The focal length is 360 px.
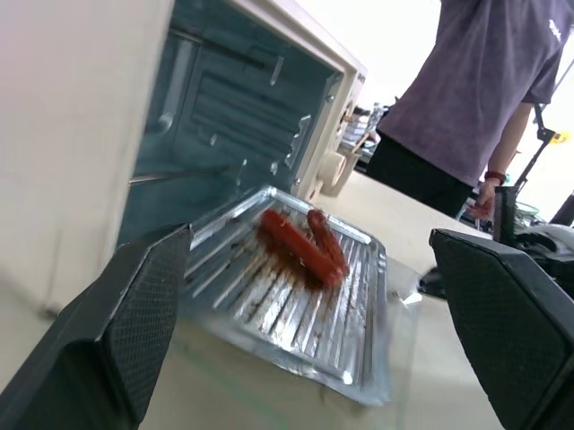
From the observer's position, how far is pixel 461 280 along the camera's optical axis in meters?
0.086

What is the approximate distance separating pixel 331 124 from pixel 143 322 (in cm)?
35.1

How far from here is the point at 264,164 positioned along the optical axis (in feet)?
1.432

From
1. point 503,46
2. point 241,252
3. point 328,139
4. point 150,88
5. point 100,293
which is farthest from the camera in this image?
point 503,46

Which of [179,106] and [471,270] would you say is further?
[179,106]

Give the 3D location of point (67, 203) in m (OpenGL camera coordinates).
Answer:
(-0.101, 0.006, -0.161)

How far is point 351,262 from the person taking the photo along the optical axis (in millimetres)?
369

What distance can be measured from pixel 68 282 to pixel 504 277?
0.188 meters

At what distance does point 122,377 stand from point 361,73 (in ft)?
1.240

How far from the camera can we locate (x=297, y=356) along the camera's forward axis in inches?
8.62

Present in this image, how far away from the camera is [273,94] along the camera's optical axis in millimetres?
405

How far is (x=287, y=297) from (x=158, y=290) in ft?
0.650

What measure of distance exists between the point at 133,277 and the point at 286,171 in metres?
0.364

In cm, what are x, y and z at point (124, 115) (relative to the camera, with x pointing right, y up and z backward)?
(-6.5, 4.0, -13.9)

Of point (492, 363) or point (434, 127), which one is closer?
point (492, 363)

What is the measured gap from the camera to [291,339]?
0.756ft

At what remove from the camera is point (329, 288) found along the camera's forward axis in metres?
0.298

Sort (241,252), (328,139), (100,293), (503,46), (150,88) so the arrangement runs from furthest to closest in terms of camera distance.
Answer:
1. (503,46)
2. (328,139)
3. (241,252)
4. (150,88)
5. (100,293)

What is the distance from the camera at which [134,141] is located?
14.2 centimetres

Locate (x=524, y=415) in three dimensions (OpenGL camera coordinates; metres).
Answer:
(0.044, -0.037, -0.065)

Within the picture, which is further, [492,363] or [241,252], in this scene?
[241,252]

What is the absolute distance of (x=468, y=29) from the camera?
2.971ft

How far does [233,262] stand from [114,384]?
21.0cm
